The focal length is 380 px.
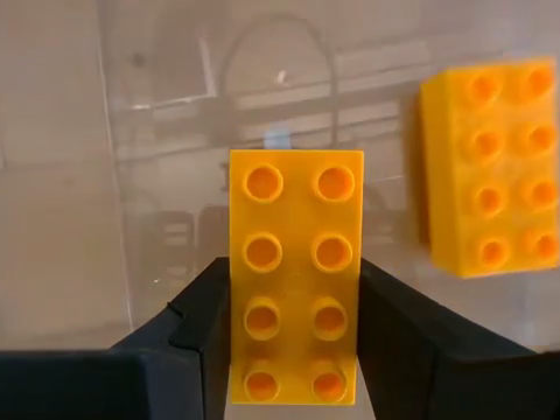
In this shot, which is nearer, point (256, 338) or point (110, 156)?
point (256, 338)

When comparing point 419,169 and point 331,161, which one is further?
point 419,169

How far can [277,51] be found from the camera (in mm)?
147

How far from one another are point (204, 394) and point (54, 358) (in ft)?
0.13

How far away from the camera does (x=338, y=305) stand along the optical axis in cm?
9.1

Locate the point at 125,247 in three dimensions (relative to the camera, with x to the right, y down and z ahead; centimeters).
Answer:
(-6.1, 1.5, 14.5)

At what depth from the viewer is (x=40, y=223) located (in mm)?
141

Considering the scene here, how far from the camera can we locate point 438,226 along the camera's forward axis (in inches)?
5.66

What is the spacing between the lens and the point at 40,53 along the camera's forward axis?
0.453ft

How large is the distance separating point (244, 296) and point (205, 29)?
107mm

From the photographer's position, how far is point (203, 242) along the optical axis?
14.8cm

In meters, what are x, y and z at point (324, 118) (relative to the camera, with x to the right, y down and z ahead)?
(0.017, -0.036, 0.149)

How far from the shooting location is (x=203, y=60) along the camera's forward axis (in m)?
0.14

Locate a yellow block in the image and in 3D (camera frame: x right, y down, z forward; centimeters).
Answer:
(295, 233), at (0.4, 0.6, 9.3)

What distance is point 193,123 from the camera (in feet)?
0.48

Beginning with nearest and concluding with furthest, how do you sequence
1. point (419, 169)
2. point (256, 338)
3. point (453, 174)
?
point (256, 338), point (453, 174), point (419, 169)

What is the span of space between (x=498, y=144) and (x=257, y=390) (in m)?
0.11

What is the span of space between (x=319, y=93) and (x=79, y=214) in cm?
10.5
